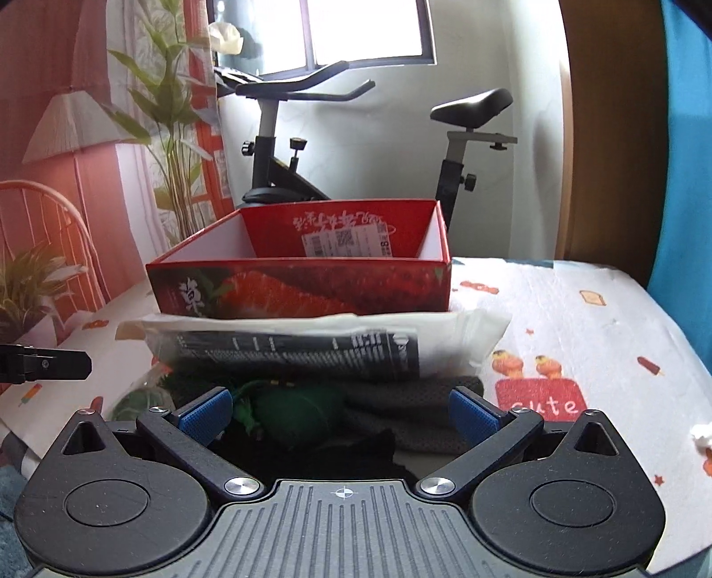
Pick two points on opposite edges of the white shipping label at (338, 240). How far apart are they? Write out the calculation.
Real size ~ 12.9 cm
Edge pixels: (302, 240), (389, 240)
Size in pixels = 389 - 302 = 87 px
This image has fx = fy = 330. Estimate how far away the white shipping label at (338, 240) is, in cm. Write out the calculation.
Depth = focal length * real size / size in pixels = 330 * 12.9 / 87 = 48.9 cm
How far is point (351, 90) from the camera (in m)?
1.019
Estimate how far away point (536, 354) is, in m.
0.315
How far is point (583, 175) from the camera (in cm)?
47.4
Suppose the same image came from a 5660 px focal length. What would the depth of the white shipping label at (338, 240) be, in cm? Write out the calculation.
Depth = focal length * real size / size in pixels = 5660 * 12.9 / 87 = 839.2 cm
